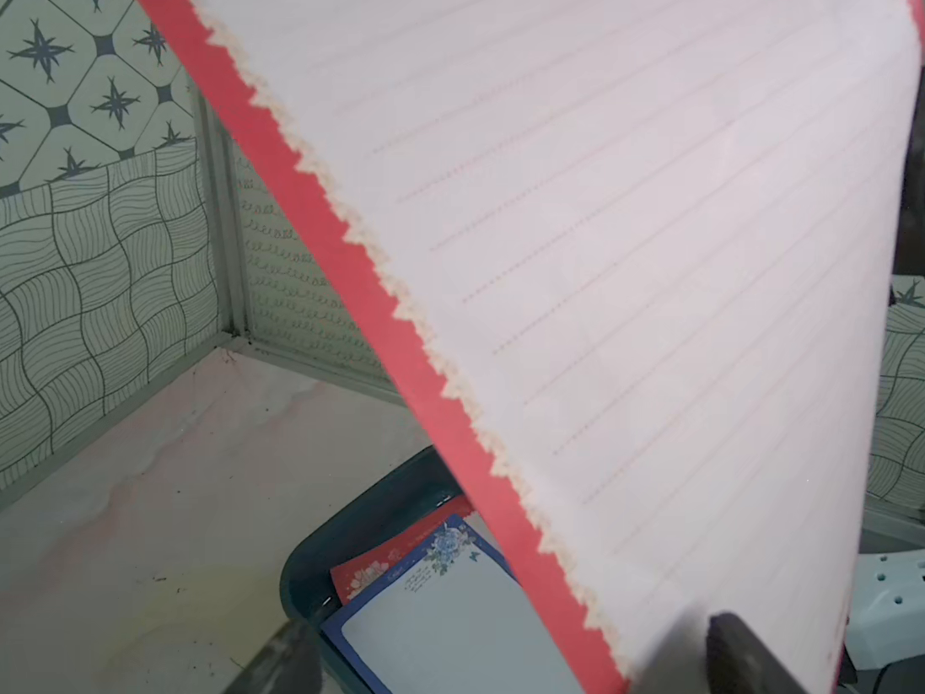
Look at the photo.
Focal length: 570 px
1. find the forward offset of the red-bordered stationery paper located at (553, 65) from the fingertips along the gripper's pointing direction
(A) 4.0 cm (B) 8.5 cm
A
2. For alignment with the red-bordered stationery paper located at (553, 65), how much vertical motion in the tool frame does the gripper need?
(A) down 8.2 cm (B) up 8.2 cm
B
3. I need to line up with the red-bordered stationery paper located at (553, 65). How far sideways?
right 0.7 cm
